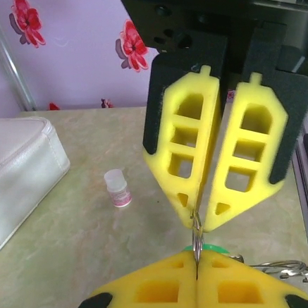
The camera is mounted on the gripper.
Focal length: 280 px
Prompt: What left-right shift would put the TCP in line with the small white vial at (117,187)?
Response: 11.2 centimetres left.

